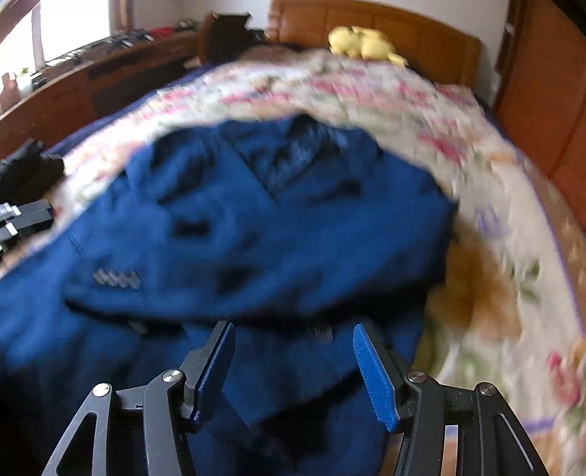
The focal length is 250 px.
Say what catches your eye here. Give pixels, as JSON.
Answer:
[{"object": "dark garment", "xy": [10, 174]}, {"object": "jacket", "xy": [254, 237]}]

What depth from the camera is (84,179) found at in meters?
0.423

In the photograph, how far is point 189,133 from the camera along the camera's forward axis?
1.268ft

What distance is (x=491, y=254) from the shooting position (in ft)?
0.984

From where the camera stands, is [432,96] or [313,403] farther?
[432,96]

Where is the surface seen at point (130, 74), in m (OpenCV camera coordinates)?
(-0.902, -0.942, 0.992)

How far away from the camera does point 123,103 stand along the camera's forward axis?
109.6 cm

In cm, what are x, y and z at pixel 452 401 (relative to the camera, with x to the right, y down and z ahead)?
(5.1, 5.0, 5.6)

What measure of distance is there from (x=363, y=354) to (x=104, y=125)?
951 mm

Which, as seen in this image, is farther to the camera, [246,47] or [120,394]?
[246,47]

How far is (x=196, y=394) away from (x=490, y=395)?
0.306 feet

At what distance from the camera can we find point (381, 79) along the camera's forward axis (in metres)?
1.096

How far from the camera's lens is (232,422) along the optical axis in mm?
134

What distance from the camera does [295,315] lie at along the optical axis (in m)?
0.188

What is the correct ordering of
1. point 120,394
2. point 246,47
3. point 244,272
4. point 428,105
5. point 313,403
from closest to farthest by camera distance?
point 120,394, point 313,403, point 244,272, point 428,105, point 246,47

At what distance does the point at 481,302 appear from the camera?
0.240 meters

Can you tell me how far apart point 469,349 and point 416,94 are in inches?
48.05

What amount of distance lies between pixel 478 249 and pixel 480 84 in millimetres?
1724
